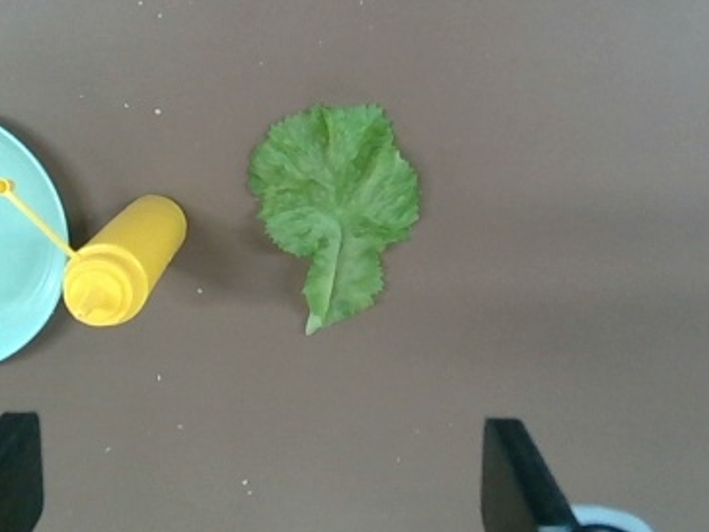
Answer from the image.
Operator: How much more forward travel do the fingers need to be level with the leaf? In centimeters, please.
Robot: 37.7 centimetres
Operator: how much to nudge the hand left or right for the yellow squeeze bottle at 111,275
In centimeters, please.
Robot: 9.8 centimetres left
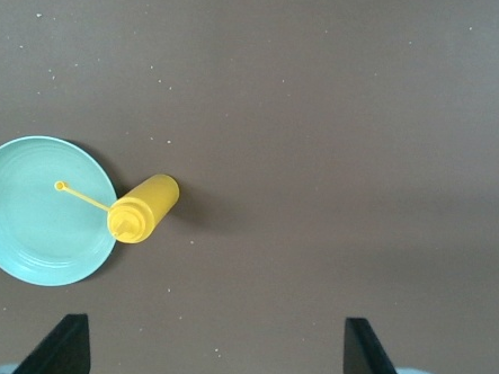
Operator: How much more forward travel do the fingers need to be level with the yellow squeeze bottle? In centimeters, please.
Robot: 26.3 centimetres
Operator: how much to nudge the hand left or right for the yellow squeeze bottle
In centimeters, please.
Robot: 9.6 centimetres left
